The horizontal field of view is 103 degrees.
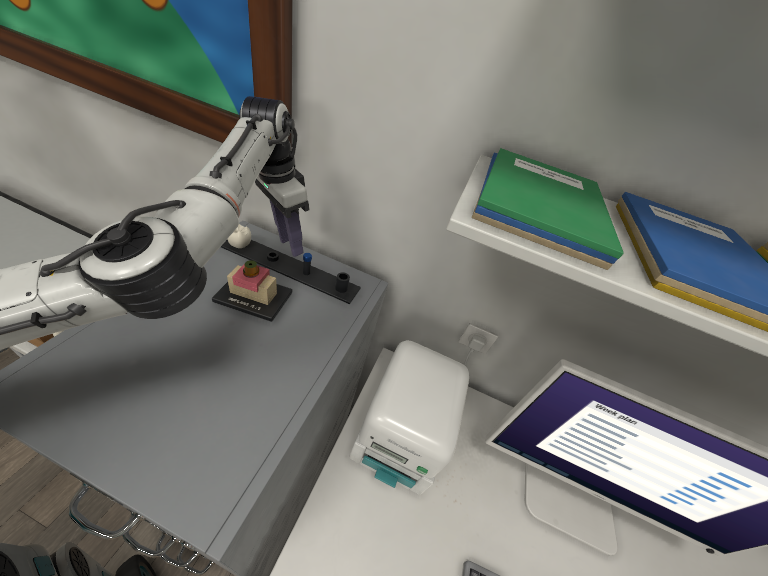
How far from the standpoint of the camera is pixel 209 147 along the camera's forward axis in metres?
0.810

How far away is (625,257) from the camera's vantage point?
0.398 m

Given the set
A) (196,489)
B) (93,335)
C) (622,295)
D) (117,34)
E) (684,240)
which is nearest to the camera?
(622,295)

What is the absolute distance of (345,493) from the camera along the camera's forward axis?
704 millimetres

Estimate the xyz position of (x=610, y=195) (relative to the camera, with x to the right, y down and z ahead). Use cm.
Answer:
(40.3, -16.5, 54.8)

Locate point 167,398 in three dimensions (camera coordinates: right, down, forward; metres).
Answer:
(-0.363, 0.185, 0.517)

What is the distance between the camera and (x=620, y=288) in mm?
349

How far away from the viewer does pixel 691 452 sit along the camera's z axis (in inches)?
21.59

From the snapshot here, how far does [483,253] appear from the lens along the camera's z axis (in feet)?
2.311

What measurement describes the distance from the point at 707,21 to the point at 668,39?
38 mm

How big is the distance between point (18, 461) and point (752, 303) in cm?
208.4

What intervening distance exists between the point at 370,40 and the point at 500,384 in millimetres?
916

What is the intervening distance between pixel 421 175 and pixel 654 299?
454 mm

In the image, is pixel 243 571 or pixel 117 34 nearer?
pixel 243 571

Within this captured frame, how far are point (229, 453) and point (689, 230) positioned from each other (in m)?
0.760

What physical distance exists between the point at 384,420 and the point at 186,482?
327 millimetres

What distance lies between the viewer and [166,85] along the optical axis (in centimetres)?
72.4

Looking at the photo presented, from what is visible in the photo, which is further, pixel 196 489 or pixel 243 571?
pixel 243 571

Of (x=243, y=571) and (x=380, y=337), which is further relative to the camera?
(x=380, y=337)

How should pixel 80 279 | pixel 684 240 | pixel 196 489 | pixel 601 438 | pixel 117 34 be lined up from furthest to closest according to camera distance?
pixel 117 34 > pixel 601 438 > pixel 196 489 > pixel 684 240 > pixel 80 279

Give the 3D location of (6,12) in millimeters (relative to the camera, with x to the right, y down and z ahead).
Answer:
(-940, -686, 767)

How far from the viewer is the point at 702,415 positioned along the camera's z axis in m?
0.748

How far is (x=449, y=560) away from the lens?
65.7 centimetres
